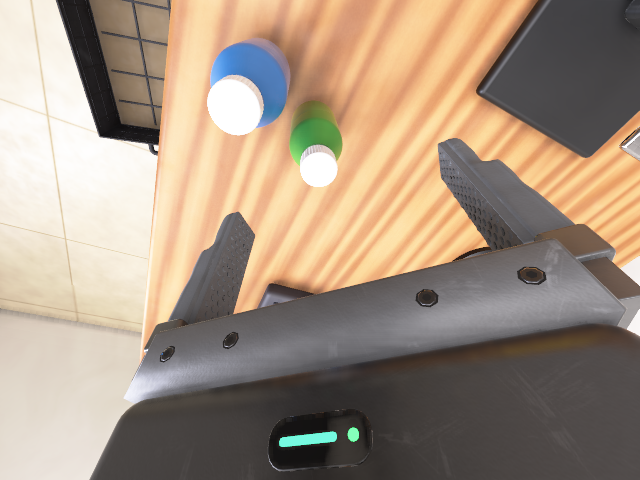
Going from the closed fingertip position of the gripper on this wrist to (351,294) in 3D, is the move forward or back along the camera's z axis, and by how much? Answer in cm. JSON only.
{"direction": "back", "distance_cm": 8.4}

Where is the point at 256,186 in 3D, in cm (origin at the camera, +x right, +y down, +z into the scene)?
(-7.9, -6.6, 34.0)

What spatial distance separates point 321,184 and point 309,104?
10.6cm

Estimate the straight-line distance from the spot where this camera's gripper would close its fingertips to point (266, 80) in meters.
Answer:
0.097

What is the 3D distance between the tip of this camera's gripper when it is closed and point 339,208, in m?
0.216

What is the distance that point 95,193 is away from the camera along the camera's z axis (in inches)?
46.11

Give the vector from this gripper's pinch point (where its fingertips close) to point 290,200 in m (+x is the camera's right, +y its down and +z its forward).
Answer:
(-0.047, -0.026, 0.203)

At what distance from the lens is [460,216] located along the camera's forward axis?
1.267 ft

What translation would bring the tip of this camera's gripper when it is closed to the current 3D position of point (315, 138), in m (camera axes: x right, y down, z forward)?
(-0.012, -0.056, 0.066)

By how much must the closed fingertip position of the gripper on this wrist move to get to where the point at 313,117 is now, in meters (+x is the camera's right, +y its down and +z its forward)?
(-0.014, -0.078, 0.078)

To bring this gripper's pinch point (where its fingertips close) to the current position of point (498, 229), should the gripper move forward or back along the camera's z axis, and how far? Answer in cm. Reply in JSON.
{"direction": "back", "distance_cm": 6.4}

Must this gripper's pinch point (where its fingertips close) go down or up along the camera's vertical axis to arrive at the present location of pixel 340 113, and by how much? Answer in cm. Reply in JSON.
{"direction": "up", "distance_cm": 11.0}

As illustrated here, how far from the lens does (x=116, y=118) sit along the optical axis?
97.1 cm

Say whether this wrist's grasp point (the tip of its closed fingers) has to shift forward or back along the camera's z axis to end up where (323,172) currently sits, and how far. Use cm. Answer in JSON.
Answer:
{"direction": "forward", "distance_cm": 5.3}

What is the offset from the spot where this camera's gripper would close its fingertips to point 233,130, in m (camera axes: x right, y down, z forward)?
(-0.060, -0.040, 0.011)

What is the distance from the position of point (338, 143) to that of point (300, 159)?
0.040 m

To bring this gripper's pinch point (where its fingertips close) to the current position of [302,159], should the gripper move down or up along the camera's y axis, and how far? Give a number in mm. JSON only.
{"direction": "up", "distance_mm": 35}

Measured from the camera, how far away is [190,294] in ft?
0.376

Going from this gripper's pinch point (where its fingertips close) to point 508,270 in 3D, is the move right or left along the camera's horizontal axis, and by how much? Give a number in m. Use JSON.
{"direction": "right", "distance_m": 0.032}

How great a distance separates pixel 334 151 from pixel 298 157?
3.1 cm
